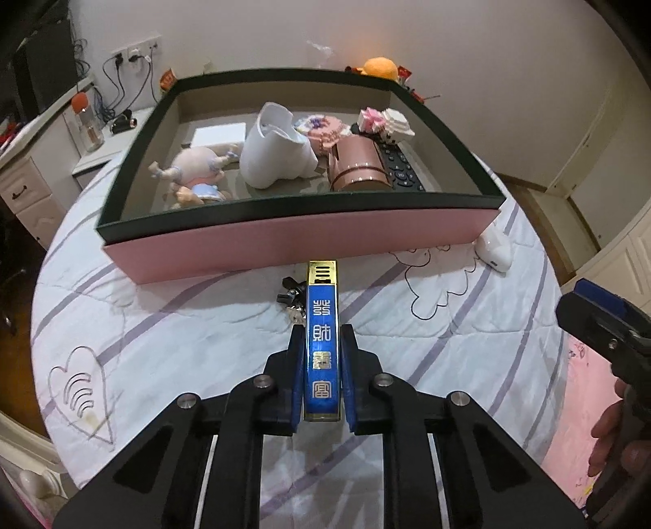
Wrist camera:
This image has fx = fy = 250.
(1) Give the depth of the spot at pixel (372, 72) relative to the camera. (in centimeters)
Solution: 75.5 centimeters, roughly.
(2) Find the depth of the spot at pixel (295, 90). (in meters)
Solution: It's roughly 0.251 meters from the lens.
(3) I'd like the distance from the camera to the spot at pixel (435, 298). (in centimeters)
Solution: Maybe 16.6 centimeters.
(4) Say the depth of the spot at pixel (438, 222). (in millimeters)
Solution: It's 158 millimeters away.
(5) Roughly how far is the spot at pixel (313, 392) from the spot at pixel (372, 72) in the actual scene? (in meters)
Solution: 1.077 meters
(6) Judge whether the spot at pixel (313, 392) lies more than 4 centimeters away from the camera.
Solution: yes
